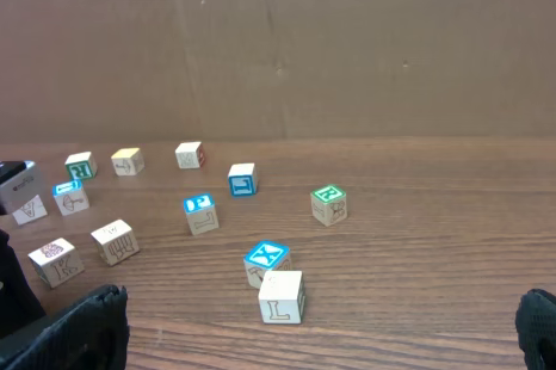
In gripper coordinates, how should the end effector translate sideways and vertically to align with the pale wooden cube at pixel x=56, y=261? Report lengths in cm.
left 25.9cm, down 15.9cm
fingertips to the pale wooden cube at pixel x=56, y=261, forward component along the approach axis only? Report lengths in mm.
214mm
